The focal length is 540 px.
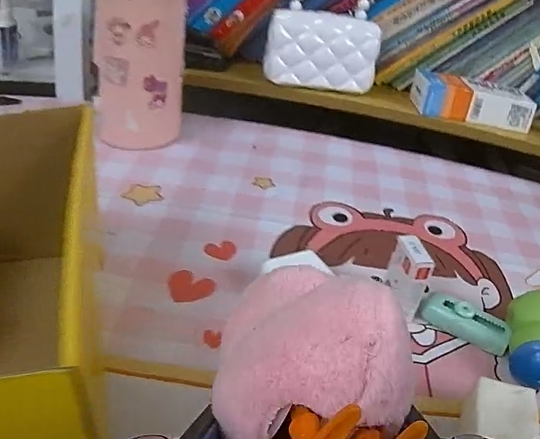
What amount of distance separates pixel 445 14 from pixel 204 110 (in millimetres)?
318

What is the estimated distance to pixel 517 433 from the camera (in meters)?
0.258

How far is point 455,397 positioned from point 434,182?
28.5cm

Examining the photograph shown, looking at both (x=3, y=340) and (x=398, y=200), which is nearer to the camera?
(x=3, y=340)

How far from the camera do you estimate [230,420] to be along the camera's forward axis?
4.70 inches

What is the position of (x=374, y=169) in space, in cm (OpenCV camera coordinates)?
(10.8, -5.3, 55.5)

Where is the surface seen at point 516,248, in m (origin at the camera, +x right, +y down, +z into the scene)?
(0.228, 0.023, 0.466)

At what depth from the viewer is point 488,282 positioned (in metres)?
0.419

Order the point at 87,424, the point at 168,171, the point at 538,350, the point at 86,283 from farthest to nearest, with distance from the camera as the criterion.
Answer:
1. the point at 168,171
2. the point at 538,350
3. the point at 86,283
4. the point at 87,424

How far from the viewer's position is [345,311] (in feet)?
0.402

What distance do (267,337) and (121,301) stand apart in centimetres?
25.3

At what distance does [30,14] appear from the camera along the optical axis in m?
0.698

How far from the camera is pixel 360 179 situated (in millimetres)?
532

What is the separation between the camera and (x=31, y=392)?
0.159 m

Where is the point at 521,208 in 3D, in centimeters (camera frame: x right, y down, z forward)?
(26.7, -1.6, 53.4)

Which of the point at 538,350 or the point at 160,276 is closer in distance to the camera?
the point at 538,350

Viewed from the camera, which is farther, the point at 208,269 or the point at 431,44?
the point at 431,44

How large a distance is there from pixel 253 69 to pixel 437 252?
1.085 ft

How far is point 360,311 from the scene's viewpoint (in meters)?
0.122

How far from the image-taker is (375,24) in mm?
615

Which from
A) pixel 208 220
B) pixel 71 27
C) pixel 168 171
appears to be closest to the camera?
pixel 208 220

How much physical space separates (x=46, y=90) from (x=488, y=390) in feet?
2.063

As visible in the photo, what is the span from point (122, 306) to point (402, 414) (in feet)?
0.870
